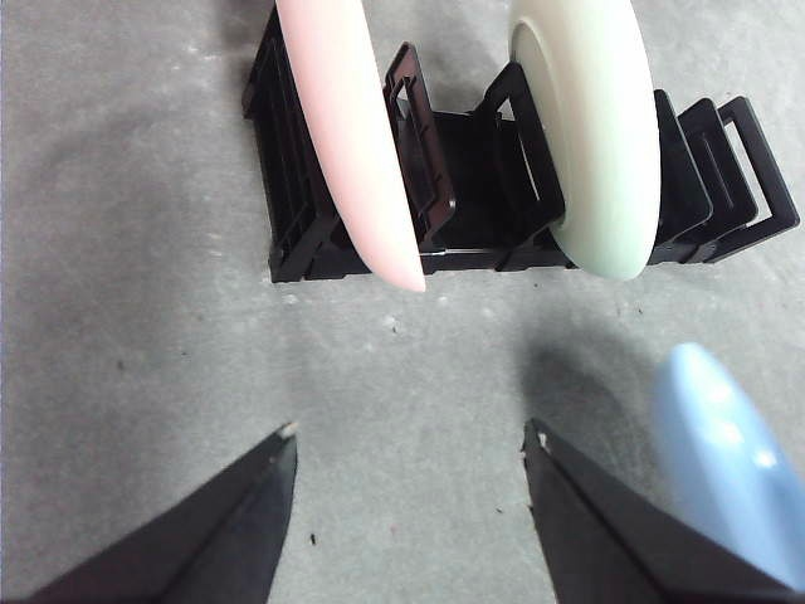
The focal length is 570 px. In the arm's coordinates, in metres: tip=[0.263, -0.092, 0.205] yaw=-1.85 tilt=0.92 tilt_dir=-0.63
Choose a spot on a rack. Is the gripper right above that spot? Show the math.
Rack: at (491, 165)
Where the gripper would land: (251, 532)
Error right in the picture ≈ 0.128 m
Error up in the picture ≈ 0.240 m
Picture right, in the arm's axes = (cos(yaw), sin(yaw)) = (cos(-1.85), sin(-1.85)) = (-0.276, -0.961)
Picture up, in the arm's axes = (-sin(yaw), cos(yaw)) = (0.961, -0.276)
Move = error right × picture right + error up × picture up = 0.128 × (-0.276, -0.961) + 0.240 × (0.961, -0.276) = (0.195, -0.189) m
New position = tip + move = (0.263, -0.092) + (0.195, -0.189) = (0.458, -0.281) m
Distance to move = √(0.195² + (-0.189)²) = 0.272 m
Lined up (within 0.02 m)? 0.272 ≥ 0.02, so no
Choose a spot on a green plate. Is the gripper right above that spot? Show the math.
Green plate: at (598, 126)
Where the gripper would land: (251, 532)
Error right in the picture ≈ 0.106 m
Error up in the picture ≈ 0.161 m
Picture right, in the arm's axes = (cos(yaw), sin(yaw)) = (cos(-1.85), sin(-1.85)) = (-0.276, -0.961)
Picture up, in the arm's axes = (-sin(yaw), cos(yaw)) = (0.961, -0.276)
Move = error right × picture right + error up × picture up = 0.106 × (-0.276, -0.961) + 0.161 × (0.961, -0.276) = (0.125, -0.146) m
New position = tip + move = (0.263, -0.092) + (0.125, -0.146) = (0.388, -0.238) m
Distance to move = √(0.125² + (-0.146)²) = 0.192 m
Lined up (within 0.02 m)? 0.192 ≥ 0.02, so no
